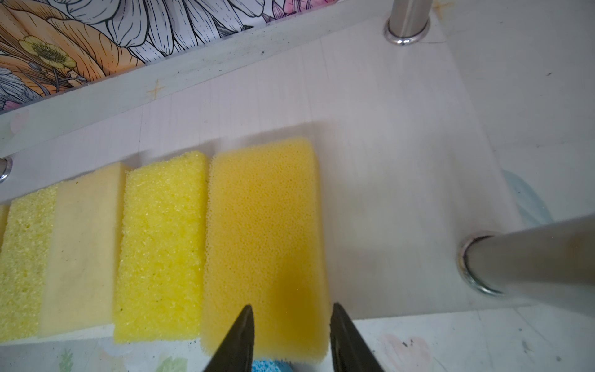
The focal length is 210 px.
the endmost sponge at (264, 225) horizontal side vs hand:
left
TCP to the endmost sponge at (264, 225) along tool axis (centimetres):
4.1
